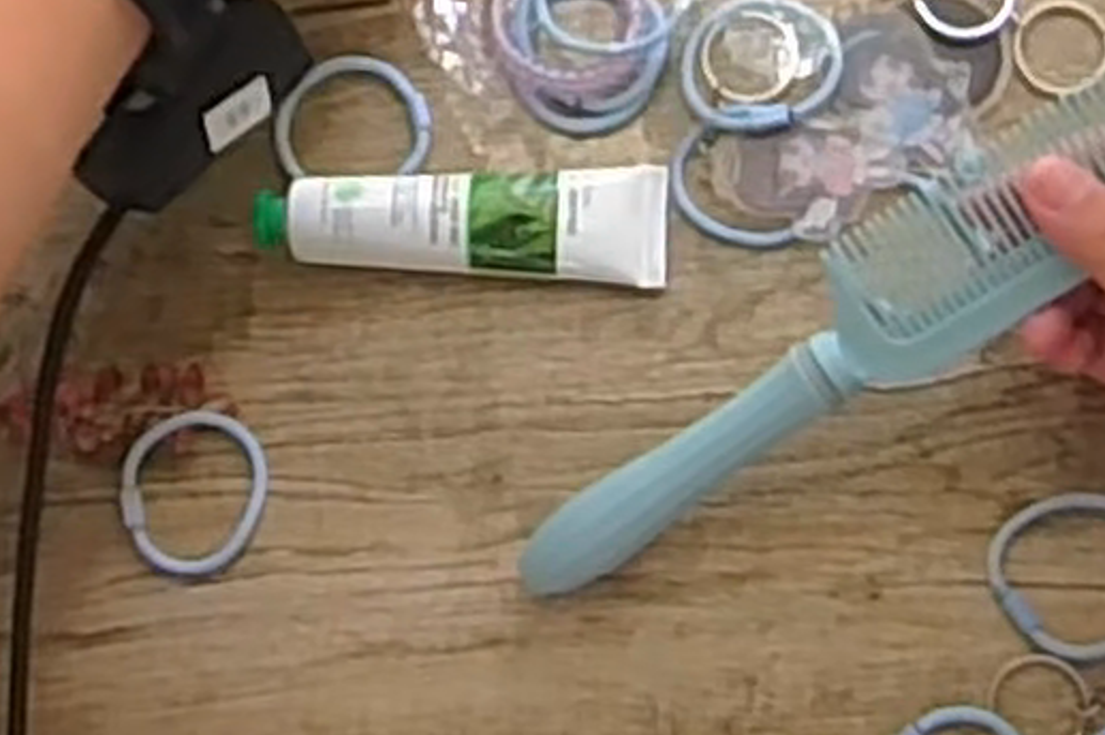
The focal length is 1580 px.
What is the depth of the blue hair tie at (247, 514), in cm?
48.2
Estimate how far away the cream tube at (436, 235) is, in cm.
47.7
